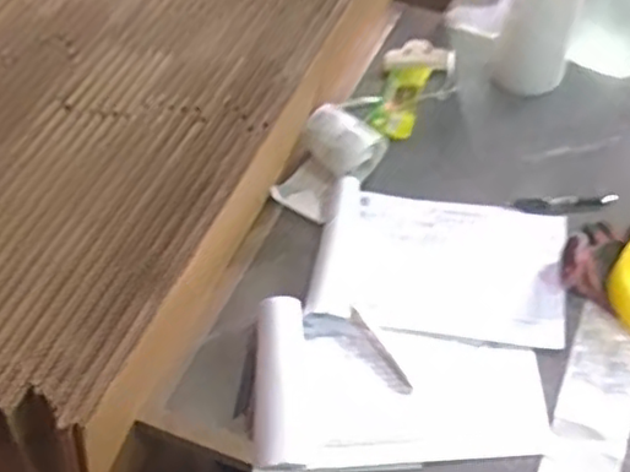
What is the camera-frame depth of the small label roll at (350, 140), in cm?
99.4
